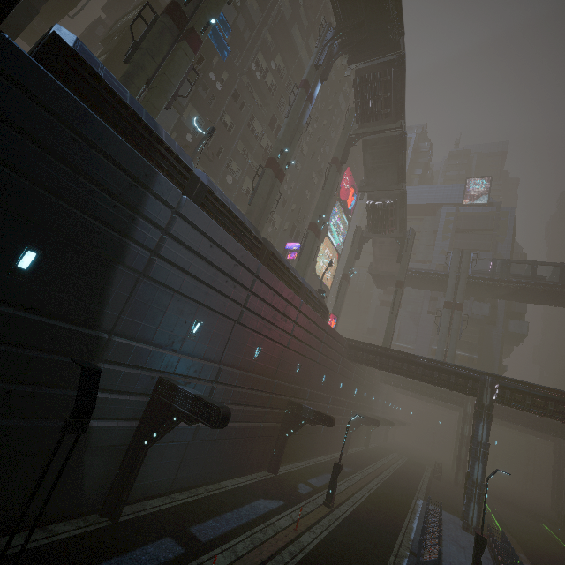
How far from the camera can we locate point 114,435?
10211 mm

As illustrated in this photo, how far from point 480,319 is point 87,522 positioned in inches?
2058

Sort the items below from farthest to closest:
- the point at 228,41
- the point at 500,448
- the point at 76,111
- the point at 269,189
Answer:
the point at 500,448 → the point at 228,41 → the point at 269,189 → the point at 76,111

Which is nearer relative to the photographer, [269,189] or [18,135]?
[18,135]

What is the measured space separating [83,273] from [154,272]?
7.47 ft

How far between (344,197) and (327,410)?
36.6 meters

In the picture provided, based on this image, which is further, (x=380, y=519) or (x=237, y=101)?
(x=237, y=101)

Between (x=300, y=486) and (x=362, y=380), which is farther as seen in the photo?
(x=362, y=380)

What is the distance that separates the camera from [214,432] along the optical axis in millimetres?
14711

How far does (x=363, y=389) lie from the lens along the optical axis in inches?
1577

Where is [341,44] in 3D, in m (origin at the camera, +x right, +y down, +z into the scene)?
(5.79, -23.46, 27.86)

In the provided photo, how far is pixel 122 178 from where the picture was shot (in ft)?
30.6

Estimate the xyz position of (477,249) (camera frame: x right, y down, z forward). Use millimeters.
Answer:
(35831, -6094, 52000)

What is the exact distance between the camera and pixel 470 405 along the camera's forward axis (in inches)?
1588

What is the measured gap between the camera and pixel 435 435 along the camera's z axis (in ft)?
229

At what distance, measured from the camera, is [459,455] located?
127ft

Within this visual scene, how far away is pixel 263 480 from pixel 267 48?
40.2m

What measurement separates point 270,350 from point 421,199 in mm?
60795

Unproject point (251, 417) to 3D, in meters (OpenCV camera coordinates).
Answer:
(-1.92, 8.24, 17.30)

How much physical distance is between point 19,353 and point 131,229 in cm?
474

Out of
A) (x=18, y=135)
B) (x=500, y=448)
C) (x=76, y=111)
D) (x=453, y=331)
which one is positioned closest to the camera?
(x=18, y=135)

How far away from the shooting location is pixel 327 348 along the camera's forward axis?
26156 millimetres

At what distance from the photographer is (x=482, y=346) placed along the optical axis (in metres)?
45.8
